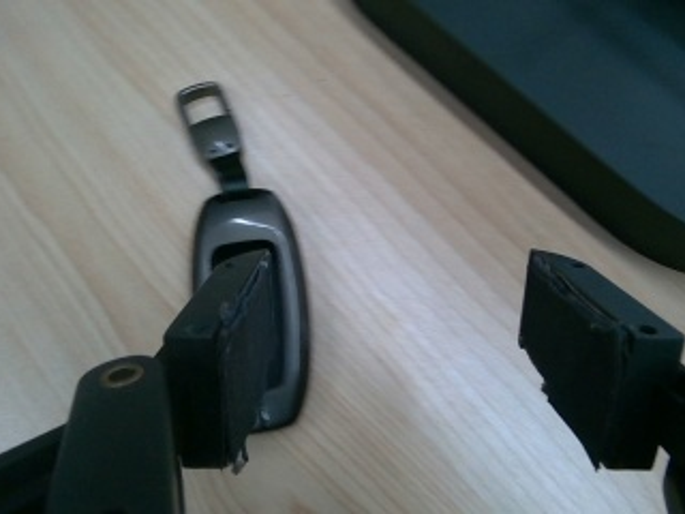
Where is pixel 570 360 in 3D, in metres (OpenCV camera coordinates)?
(0.040, 0.018, 0.080)

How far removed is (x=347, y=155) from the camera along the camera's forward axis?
8.11 inches

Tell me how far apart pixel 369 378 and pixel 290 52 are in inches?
6.14

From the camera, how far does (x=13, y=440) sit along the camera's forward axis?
0.165 meters

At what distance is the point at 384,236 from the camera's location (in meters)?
0.194

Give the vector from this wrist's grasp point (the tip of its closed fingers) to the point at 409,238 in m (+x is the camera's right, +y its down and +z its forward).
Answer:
(0.015, -0.014, 0.081)

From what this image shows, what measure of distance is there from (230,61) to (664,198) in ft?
0.686

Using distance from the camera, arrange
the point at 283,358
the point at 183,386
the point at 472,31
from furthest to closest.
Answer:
the point at 472,31 → the point at 283,358 → the point at 183,386

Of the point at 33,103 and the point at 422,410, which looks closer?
the point at 422,410

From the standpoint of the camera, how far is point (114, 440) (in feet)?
0.180

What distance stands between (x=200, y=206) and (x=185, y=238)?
1.5 cm

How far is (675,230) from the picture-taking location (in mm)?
172

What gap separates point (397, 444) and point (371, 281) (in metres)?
0.062

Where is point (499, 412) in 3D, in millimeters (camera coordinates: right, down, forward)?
(59, 58, 171)

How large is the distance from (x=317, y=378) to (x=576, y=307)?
114mm

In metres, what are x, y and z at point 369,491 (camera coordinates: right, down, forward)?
(0.009, 0.082, 0.161)

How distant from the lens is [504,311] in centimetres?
18.4

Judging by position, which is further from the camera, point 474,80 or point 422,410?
point 474,80

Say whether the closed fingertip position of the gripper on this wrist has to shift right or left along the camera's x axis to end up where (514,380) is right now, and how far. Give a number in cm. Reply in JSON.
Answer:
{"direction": "right", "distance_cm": 5.3}

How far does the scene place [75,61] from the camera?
0.716 feet

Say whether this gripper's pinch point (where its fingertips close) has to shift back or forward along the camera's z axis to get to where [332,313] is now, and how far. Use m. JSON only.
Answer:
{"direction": "forward", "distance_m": 0.070}

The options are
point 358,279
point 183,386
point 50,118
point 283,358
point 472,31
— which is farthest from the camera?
point 472,31

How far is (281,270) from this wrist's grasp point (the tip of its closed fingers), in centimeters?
6.6

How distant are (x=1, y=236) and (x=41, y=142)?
0.145 feet

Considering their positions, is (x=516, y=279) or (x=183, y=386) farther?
(x=516, y=279)

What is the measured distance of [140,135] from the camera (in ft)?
0.677

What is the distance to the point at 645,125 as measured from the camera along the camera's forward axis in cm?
21.5
